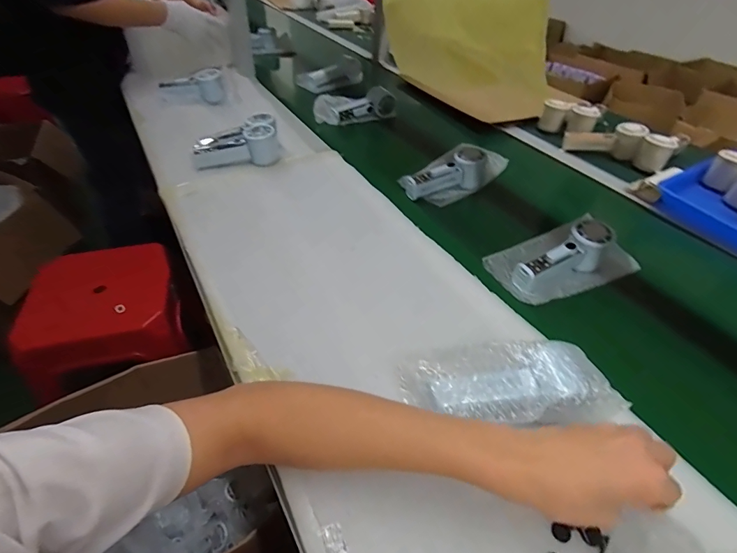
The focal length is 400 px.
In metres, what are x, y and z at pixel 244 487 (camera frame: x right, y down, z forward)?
(-0.286, 0.488, 0.914)

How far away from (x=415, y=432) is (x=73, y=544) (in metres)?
0.221

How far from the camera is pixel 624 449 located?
0.273m

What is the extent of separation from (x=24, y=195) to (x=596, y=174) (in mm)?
1561

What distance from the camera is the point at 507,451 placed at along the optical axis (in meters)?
0.291

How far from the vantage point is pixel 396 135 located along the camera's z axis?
3.251ft

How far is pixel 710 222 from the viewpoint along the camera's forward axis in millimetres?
662

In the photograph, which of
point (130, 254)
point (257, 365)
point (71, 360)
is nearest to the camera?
point (257, 365)

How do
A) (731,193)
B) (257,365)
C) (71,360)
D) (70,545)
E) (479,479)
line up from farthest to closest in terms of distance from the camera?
(71,360), (731,193), (257,365), (479,479), (70,545)

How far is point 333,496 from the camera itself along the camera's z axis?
34.3cm

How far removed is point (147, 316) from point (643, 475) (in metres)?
0.860

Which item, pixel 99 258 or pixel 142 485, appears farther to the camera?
pixel 99 258

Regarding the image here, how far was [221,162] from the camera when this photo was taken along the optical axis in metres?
0.723

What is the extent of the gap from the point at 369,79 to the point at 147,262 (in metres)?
0.756

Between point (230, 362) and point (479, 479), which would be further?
point (230, 362)

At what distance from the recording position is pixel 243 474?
932mm

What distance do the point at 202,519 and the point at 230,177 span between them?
2.401 ft

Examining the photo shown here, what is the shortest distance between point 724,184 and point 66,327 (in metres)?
1.265

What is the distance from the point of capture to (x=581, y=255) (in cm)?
54.6

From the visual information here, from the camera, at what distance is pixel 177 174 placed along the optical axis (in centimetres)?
71.4

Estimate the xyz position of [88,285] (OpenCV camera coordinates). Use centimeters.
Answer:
(-60.6, 1.9, 85.6)

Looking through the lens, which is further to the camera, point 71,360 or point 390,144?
point 390,144

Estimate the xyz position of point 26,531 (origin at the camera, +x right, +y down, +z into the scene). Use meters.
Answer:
(-0.173, 0.129, 0.200)
